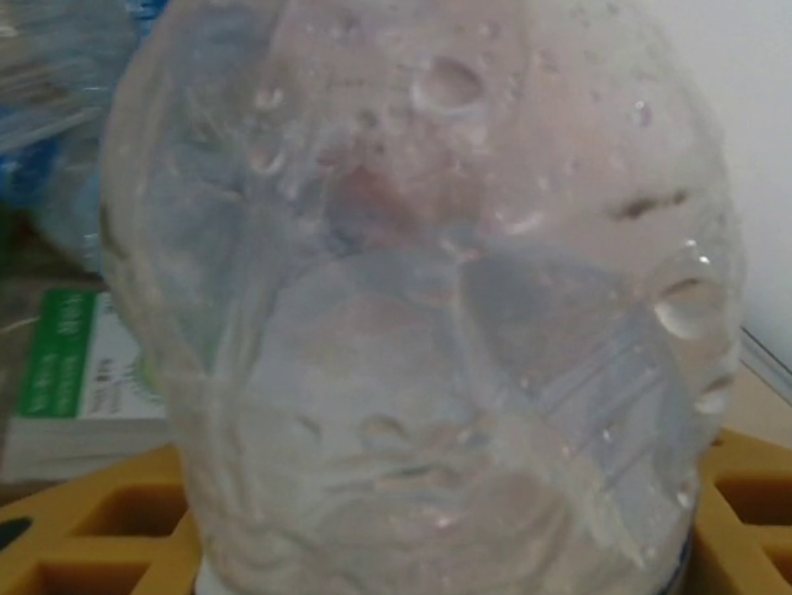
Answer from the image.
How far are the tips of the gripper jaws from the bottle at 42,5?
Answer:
7.1 in
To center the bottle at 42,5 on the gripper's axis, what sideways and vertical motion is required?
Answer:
left 4.8 in, then up 1.6 in
